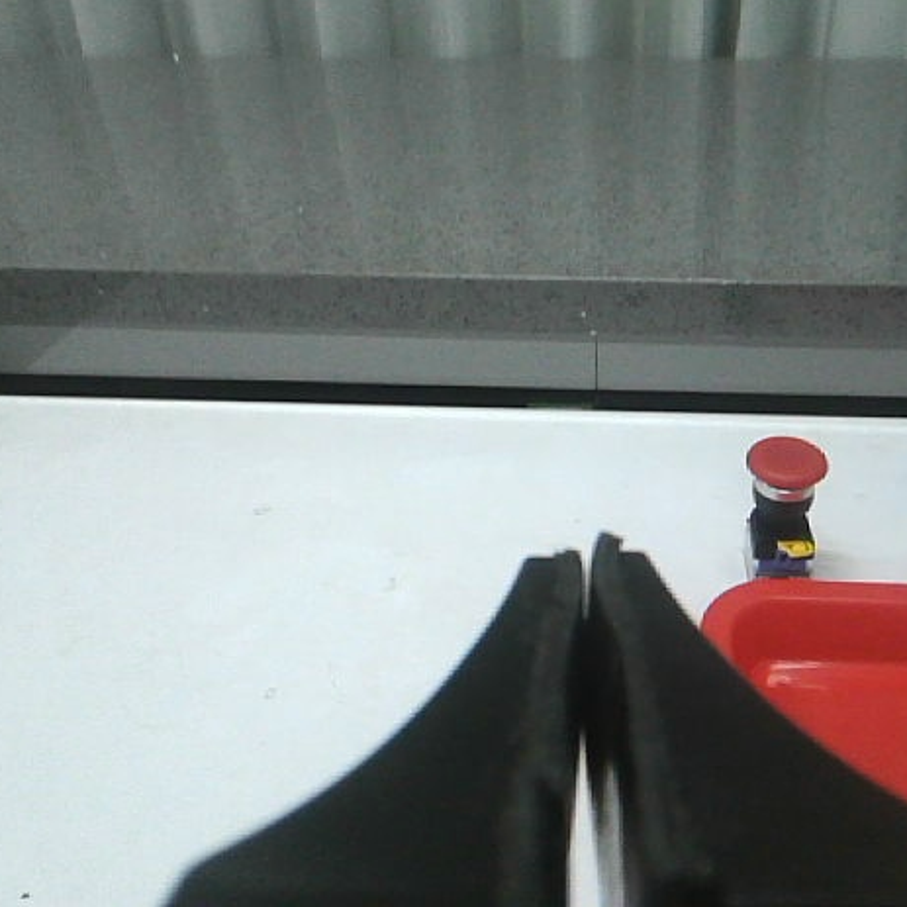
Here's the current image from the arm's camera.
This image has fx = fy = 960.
Where should a highlight box go to cover the red button seen at (780, 461), left or right?
a. right
b. left
a

If the robot shifts sideways to the camera's right, does it go away from or toward the red button seen at (780, 461)?
a. toward
b. away from
a

